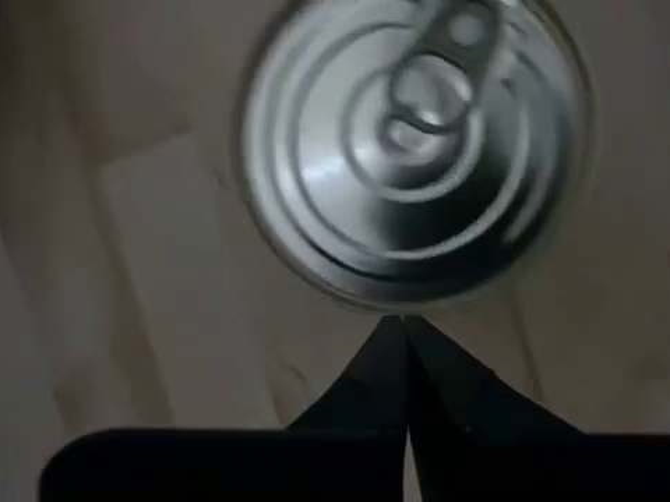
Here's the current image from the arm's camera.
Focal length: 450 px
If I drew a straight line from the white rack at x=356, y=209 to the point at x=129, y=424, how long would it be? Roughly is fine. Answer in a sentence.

I can't spot any white rack.

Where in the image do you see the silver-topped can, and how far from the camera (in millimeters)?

x=413, y=147, 146 millimeters

